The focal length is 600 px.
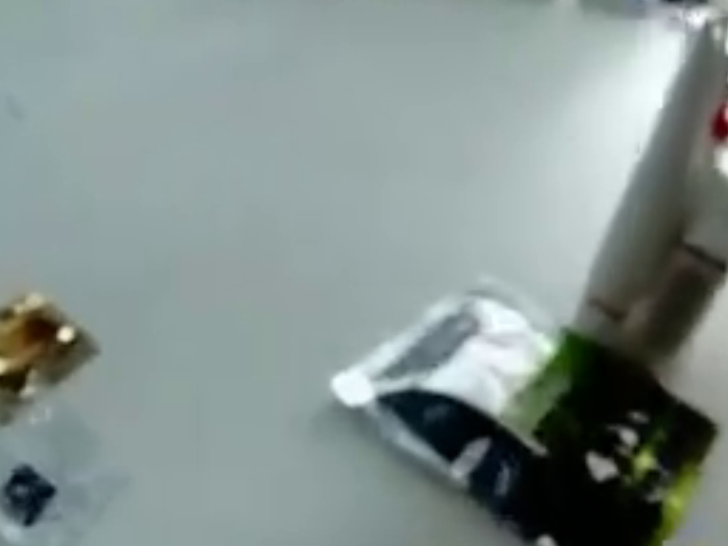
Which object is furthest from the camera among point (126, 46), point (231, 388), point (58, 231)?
point (126, 46)

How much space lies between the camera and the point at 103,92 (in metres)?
0.47

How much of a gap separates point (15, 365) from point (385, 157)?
10.72 inches

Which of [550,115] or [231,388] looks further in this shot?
[550,115]

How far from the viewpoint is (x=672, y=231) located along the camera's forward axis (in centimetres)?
23.8

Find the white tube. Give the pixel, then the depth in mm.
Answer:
[675, 191], 223 mm

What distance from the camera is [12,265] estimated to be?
1.003 feet

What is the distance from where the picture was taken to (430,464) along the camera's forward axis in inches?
9.45

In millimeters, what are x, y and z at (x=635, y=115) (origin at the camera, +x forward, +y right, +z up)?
(532, 265, 154)

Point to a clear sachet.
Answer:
[35,496]

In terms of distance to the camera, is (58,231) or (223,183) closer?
(58,231)

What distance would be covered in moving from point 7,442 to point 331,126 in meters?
0.31

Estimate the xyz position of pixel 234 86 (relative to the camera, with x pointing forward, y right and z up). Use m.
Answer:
(0.483, -0.106, 0.158)

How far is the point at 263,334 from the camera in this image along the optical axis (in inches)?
11.32

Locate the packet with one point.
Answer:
(524,439)

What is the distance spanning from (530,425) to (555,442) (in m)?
0.01

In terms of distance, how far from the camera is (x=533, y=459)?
244 mm

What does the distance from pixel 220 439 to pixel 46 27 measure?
1.952 ft

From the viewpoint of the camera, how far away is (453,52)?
1.923ft

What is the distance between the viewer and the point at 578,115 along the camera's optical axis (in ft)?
1.67

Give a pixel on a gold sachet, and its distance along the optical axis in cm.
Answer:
(21,354), 26.2 cm
